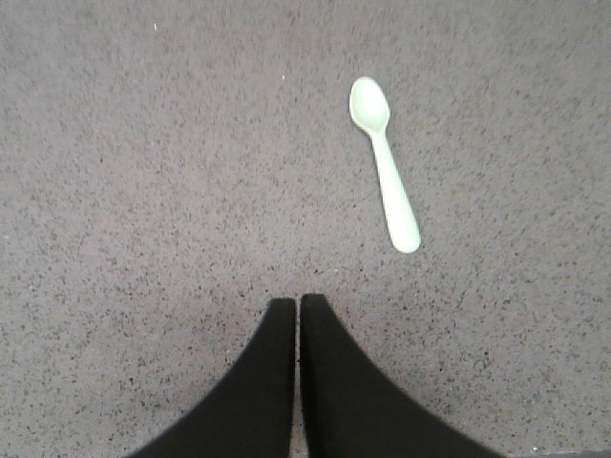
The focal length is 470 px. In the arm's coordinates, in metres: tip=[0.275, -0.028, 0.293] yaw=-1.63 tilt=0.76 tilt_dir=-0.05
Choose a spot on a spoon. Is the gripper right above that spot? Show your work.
Spoon: pixel (383, 162)
Spot straight below the gripper: (292, 371)
Gap right in the picture ≈ 0.072 m
Gap up in the picture ≈ 0.156 m
Picture right, in the arm's axes = (cos(yaw), sin(yaw)) = (cos(-1.63), sin(-1.63)) = (-0.059, -0.998)
Picture up, in the arm's axes = (-sin(yaw), cos(yaw)) = (0.998, -0.059)
Move = gap right * picture right + gap up * picture up = 0.072 * (-0.059, -0.998) + 0.156 * (0.998, -0.059) = (0.151, -0.081) m
Target = tip + move = (0.275, -0.028) + (0.151, -0.081) = (0.426, -0.109) m
Distance to move = sqrt(0.151^2 + (-0.081)^2) = 0.171 m
Lined up (within 0.02 m)? 0.171 >= 0.02, so no
